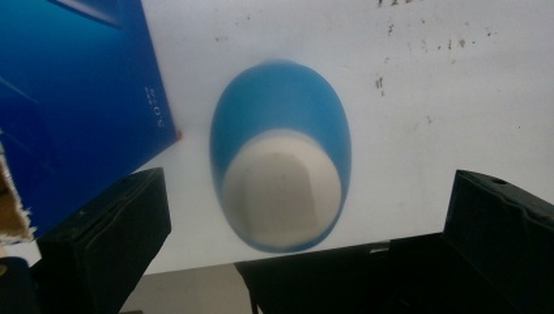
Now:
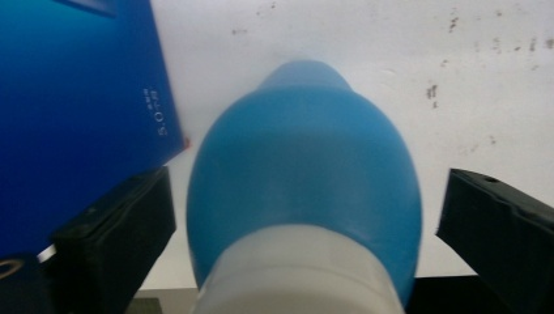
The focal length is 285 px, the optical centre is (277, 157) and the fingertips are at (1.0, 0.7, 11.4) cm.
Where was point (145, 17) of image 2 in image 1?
[141, 29]
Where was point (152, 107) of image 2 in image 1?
[151, 103]
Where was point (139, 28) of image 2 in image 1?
[137, 37]
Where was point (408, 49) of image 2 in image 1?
[358, 49]
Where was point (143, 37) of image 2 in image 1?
[141, 45]
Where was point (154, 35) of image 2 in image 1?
[149, 44]
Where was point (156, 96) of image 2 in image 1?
[153, 93]
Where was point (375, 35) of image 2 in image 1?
[332, 39]
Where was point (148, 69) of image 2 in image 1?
[146, 71]
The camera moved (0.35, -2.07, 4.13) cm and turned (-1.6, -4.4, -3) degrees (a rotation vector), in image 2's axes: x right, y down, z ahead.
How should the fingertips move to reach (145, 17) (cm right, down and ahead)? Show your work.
Same point in image 1: (141, 29)
Lens distortion: small
With the camera's turn undone = (141, 29) rotated by (1.6, 4.4, 3) degrees = (172, 17)
Parallax in x = 172 - 145 = 27 px
Pixels from centre = 172 - 277 = -105 px
Depth = (focal length * move right - pixels from centre * move ahead) / parallax = (285 * 0.35 - (-105) * 4.13) / 27 = (99.75 - (-433.65)) / 27 = 533.4 / 27 = 19.8 cm
Right of the camera = (x - centre x) * depth / focal length = (145 - 277) * 19.8 / 285 = -9.2 cm
Down from the camera = (y - centre y) * depth / focal length = (17 - 157) * 19.8 / 285 = -9.7 cm
From the fingertips = (right, down, depth) - fingertips = (-9.2, -9.7, 19.8) - (1.0, 0.7, 11.4) = (-10.2, -10.4, 8.4) cm
If I closed now, would that point be between the fingertips? no
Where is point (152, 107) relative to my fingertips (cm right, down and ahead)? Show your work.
Same point in image 1: (151, 103)
Lens distortion: small
With the camera's turn undone = (151, 103) rotated by (1.6, 4.4, 3) degrees = (179, 91)
Parallax in x = 179 - 152 = 27 px
Pixels from centre = 179 - 277 = -98 px
Depth = (focal length * move right - pixels from centre * move ahead) / parallax = (285 * 0.35 - (-98) * 4.13) / 27 = (99.75 - (-404.74)) / 27 = 504.49 / 27 = 18.7 cm
Right of the camera = (x - centre x) * depth / focal length = (152 - 277) * 18.7 / 285 = -8.2 cm
Down from the camera = (y - centre y) * depth / focal length = (107 - 157) * 18.7 / 285 = -3.3 cm
From the fingertips = (right, down, depth) - fingertips = (-8.2, -3.3, 18.7) - (1.0, 0.7, 11.4) = (-9.2, -4.0, 7.3) cm
If I closed now, would that point be between the fingertips? no
